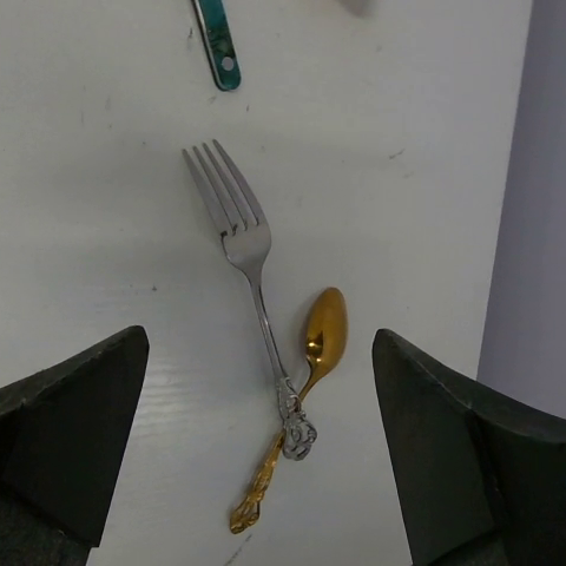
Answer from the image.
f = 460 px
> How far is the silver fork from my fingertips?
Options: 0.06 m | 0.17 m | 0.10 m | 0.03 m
0.10 m
